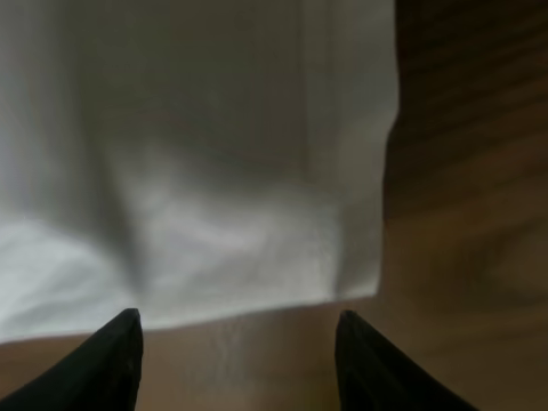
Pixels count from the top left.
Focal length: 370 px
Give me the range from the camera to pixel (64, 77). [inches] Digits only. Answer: 3.0
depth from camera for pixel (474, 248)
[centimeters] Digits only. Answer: 12.4
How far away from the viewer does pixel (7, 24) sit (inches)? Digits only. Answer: 2.8
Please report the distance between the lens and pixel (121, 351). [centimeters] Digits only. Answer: 7.5
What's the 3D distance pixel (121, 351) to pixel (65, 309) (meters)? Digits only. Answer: 0.049
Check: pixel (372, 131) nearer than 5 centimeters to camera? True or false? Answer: False.
